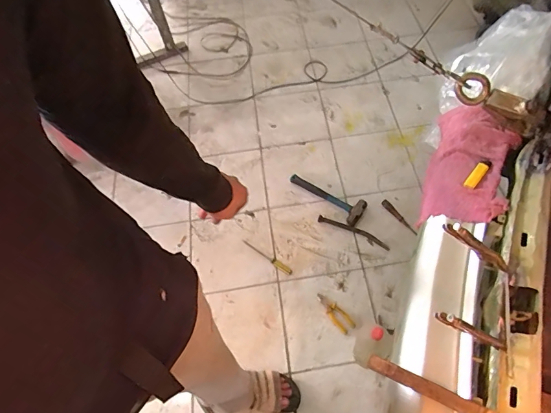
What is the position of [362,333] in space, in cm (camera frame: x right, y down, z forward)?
(28.8, 41.8, 131.9)

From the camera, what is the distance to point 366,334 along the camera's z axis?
1.30 m

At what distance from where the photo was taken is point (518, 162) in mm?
840

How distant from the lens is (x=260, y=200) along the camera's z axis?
1633mm

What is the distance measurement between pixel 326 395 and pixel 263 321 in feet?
1.04

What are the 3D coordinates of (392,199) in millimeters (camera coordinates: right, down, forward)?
(480, -30, 1622)

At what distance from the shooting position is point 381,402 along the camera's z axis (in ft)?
3.94

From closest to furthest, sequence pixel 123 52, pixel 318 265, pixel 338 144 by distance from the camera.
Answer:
1. pixel 123 52
2. pixel 318 265
3. pixel 338 144

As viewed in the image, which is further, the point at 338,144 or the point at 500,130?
the point at 338,144

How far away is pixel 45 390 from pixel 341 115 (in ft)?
5.52

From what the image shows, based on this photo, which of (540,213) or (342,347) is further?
(342,347)

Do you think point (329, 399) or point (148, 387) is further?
point (329, 399)

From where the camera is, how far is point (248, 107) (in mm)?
1993

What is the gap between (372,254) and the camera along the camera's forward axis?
4.887ft

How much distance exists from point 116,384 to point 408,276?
1.16m

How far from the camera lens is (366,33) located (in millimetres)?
2154

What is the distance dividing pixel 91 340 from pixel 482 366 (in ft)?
1.93

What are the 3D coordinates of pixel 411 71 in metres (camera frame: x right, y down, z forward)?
(0.648, -0.642, 1.881)

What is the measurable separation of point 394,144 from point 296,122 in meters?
0.46

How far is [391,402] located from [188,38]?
208.4 centimetres

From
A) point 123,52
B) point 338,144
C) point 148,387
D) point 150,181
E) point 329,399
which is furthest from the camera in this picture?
point 338,144

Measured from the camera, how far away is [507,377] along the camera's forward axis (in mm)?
605

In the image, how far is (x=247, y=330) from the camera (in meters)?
1.41
